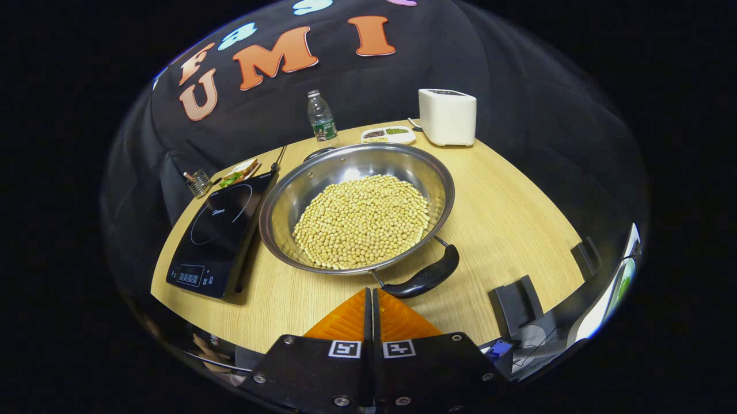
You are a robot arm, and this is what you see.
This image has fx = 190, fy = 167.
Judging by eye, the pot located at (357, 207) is twenty-six centimetres from the camera.
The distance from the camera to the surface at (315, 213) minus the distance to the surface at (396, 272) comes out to seven centimetres.
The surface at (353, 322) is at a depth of nine centimetres.
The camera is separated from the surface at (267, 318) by seventeen centimetres.
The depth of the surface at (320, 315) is seventeen centimetres.
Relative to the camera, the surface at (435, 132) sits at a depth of thirty-eight centimetres.
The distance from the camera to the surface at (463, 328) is thirteen centimetres.
